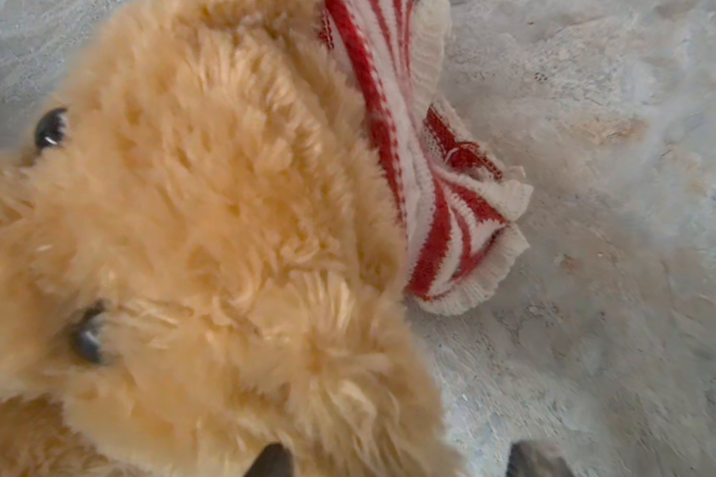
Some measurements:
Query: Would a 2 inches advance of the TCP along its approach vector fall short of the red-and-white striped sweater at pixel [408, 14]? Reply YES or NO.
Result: YES
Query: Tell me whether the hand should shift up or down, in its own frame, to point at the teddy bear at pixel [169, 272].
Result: For pointing at the teddy bear at pixel [169, 272], the required vertical shift in the gripper's own frame is up.
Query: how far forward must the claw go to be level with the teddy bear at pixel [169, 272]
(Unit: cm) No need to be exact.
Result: 2 centimeters ahead.
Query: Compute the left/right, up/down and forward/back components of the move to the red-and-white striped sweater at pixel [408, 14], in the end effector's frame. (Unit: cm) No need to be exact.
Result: It's 1 centimeter right, 7 centimeters up and 8 centimeters forward.
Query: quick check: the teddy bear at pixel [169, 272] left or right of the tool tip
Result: It's left for the teddy bear at pixel [169, 272].
